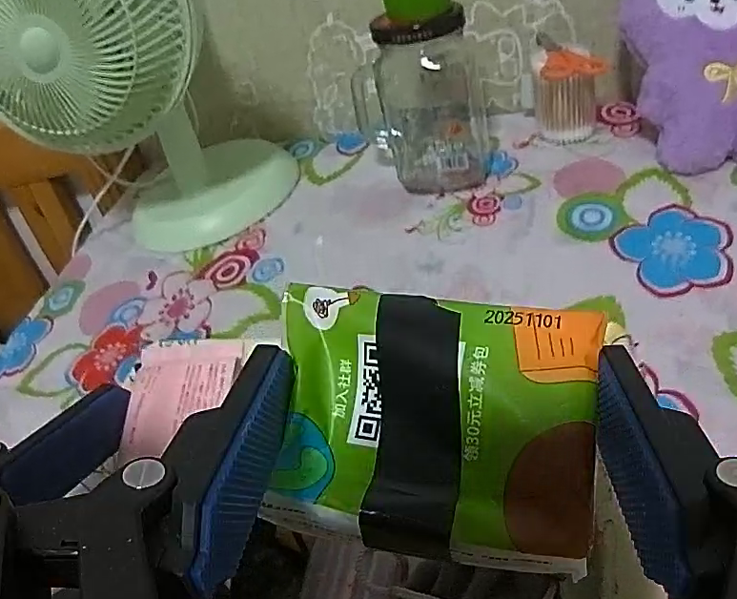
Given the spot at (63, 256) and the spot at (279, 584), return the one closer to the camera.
spot at (279, 584)
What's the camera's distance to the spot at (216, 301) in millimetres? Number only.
428
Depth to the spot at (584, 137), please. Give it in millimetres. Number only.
474
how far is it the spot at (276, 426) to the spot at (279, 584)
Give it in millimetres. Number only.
137
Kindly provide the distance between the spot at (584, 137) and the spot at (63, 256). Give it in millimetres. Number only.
699
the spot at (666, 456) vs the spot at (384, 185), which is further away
spot at (384, 185)
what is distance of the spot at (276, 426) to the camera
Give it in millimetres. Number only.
113
